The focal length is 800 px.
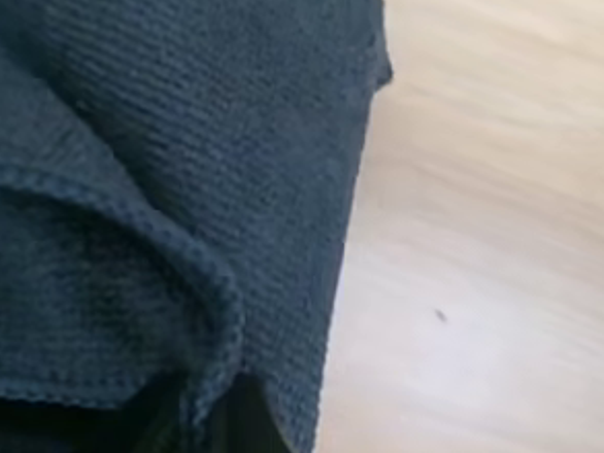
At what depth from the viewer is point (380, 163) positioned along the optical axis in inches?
7.71

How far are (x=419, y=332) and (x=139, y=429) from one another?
0.11 meters

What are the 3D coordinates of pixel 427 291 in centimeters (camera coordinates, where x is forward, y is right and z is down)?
(19.6, 3.1, 1.6)

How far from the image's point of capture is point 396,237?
19.5 centimetres

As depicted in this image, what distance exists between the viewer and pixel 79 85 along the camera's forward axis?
0.452ft

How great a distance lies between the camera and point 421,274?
0.20 metres

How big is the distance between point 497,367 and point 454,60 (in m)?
0.08

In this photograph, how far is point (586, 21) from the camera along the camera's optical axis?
0.708 ft

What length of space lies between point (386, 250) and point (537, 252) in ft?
0.14

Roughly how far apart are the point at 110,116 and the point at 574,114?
130 mm

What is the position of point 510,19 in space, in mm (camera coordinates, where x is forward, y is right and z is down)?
(209, 55, -55)

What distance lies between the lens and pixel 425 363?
19.5 centimetres

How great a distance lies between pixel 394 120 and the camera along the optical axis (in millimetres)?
198

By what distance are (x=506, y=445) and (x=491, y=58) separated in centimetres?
9.8

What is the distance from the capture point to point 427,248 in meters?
0.20

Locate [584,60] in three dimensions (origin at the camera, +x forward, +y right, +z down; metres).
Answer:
(0.215, 0.076, -0.045)

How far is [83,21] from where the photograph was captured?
5.41 inches

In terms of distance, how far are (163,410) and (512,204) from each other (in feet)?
0.41
